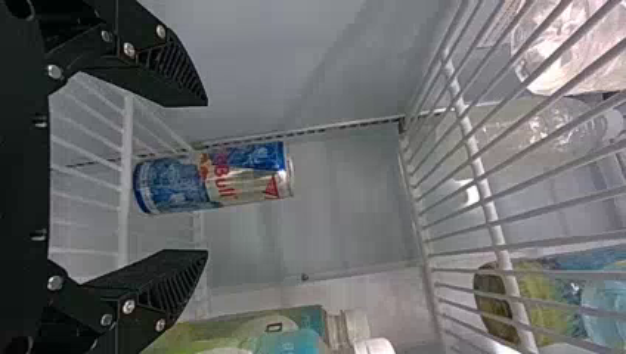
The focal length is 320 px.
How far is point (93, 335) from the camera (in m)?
0.105
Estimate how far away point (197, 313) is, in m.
0.374
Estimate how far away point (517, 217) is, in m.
0.200
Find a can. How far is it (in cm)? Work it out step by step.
Location: (220, 177)
Edge pixels: (133, 189), (291, 167)
Span in the image = sqrt((291 - 133)^2 + (189 - 167)^2) = 160 px
True span: about 13.3 cm
Depth = focal length * true span / span in the image = 320 * 13.3 / 160 = 26.6 cm
